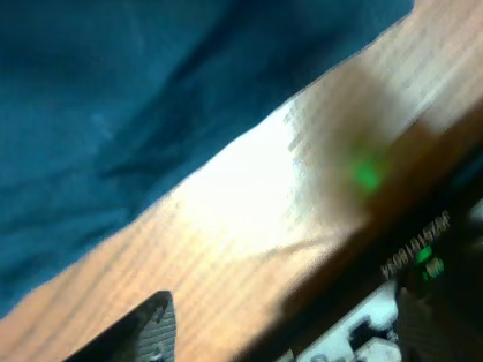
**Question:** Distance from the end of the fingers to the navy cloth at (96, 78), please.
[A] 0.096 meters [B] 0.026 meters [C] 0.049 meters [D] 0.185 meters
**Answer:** A

